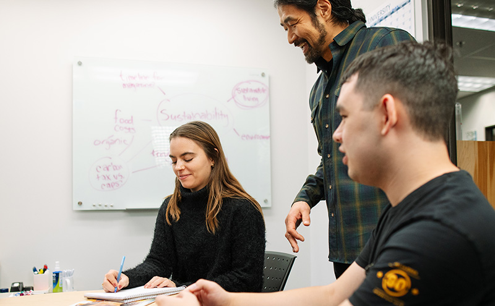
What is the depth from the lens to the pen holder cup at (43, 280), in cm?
259.6
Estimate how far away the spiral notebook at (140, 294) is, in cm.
135.8
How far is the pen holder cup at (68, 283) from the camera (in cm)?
261.5
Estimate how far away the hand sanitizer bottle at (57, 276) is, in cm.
258.6
